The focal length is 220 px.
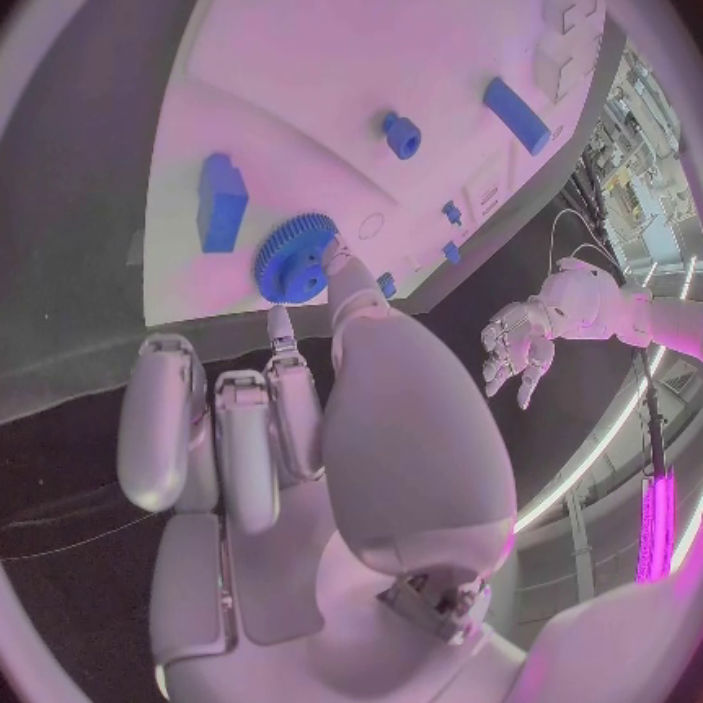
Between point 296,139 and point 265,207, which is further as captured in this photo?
point 265,207

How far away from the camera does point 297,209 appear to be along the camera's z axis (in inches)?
4.25

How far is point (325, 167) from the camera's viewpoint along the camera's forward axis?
94 millimetres

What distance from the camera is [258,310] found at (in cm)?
16.9

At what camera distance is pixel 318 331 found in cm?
29.5

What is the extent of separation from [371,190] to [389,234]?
6.1 centimetres

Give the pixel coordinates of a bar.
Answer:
[516, 113]

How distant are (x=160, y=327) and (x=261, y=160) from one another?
0.105 metres

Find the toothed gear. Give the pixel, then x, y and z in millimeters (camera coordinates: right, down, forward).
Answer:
(296, 258), at (-31, -42, 116)

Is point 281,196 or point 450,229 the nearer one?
point 281,196

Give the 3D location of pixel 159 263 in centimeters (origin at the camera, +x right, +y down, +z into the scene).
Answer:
(-9.2, -3.4, 7.7)

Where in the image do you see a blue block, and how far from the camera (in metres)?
(222, 201), 0.055 metres

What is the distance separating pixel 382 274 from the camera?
0.826ft

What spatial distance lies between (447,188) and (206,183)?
191mm

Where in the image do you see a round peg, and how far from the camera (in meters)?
(398,136), 0.071 meters

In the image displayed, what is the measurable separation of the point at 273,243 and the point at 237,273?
3.1 centimetres

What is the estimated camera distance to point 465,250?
0.375 metres

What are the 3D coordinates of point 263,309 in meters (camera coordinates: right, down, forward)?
(-0.072, -0.028, 0.170)

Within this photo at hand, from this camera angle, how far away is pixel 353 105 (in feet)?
0.208

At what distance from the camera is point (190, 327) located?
134 millimetres

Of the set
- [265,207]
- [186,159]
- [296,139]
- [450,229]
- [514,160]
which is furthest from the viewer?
[450,229]
